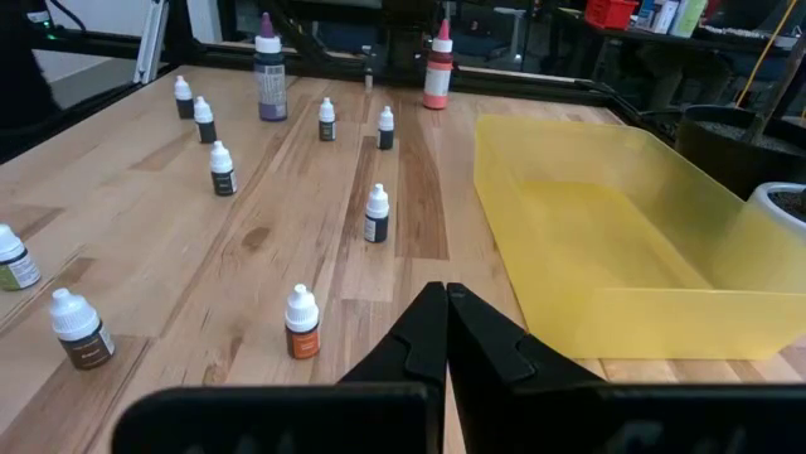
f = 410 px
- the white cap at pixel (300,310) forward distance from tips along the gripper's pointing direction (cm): 9.9
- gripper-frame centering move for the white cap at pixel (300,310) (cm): left: 6.7, down: 6.6
